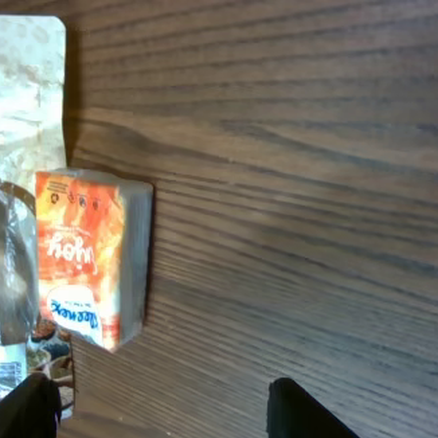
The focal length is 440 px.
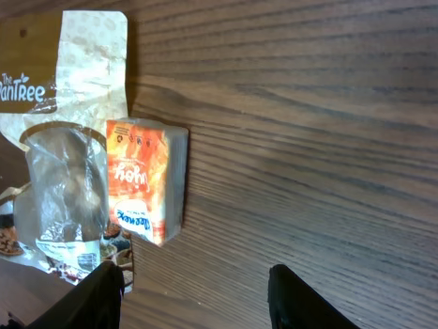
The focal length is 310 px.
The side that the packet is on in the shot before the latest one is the left.
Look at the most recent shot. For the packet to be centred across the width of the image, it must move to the right.
